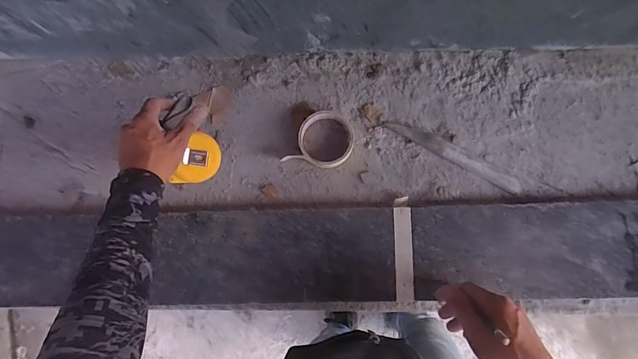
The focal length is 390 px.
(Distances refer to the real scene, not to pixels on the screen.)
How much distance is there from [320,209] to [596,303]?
42.6 centimetres

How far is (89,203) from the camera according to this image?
0.614 meters

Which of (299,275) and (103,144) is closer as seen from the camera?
(299,275)

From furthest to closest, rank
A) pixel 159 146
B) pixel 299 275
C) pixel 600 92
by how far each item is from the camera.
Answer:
1. pixel 600 92
2. pixel 299 275
3. pixel 159 146

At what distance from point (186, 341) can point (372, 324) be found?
0.657 meters

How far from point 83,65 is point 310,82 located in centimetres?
37.6

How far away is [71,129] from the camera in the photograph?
0.636 meters

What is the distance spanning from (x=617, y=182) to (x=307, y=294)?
498 mm

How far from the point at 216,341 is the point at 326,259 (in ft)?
3.299

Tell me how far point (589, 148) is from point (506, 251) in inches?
8.57

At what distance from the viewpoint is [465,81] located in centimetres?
61.6

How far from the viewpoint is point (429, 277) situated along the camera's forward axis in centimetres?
55.0

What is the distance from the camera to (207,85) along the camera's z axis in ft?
2.065

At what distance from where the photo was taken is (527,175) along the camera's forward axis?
59.3cm

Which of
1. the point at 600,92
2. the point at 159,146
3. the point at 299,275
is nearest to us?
the point at 159,146

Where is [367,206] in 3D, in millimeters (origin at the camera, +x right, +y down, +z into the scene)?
(73, 41, 590)

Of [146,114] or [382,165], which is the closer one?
[146,114]

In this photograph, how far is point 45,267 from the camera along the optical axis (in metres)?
0.576

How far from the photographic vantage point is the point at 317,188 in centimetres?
59.8

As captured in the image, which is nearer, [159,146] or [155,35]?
[159,146]

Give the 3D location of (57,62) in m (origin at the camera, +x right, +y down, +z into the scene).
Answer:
(-0.429, -0.191, 0.632)

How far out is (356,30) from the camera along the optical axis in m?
0.555

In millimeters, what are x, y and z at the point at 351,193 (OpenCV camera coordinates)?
(50, 21, 596)
